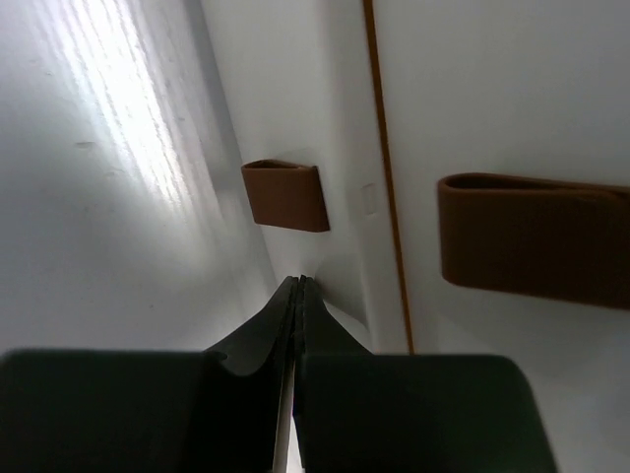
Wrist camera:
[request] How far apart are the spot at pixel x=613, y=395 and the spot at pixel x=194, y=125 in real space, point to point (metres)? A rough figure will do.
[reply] I'd say 0.15 m.
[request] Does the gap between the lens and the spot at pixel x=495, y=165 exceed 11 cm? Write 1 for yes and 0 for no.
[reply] 0
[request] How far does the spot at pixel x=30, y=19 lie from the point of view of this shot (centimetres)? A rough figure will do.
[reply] Its depth is about 12 cm.
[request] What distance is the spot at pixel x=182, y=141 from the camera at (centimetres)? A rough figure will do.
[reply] Roughly 15 cm.
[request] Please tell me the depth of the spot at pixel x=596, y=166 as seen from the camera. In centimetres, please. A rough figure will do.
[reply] Looks like 6 cm.
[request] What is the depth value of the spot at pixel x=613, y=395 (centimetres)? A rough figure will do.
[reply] I'd estimate 8 cm.
